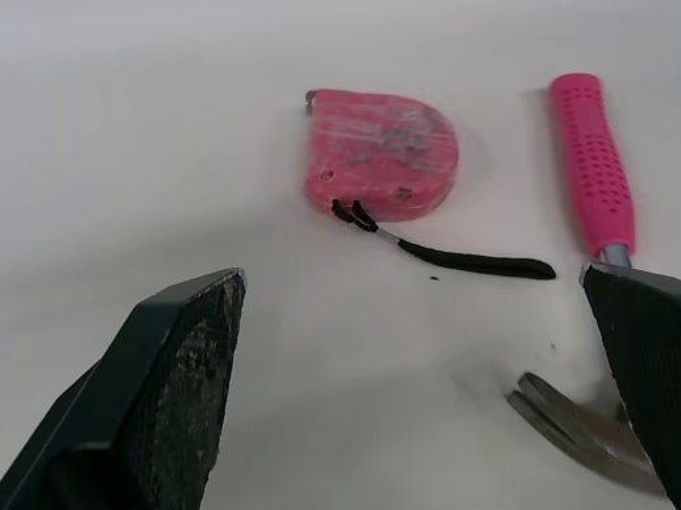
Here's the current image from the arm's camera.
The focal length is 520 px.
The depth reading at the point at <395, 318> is 15.8 cm.
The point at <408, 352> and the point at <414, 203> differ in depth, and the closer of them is the point at <408, 352>.
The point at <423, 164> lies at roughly 17.8 cm from the camera.
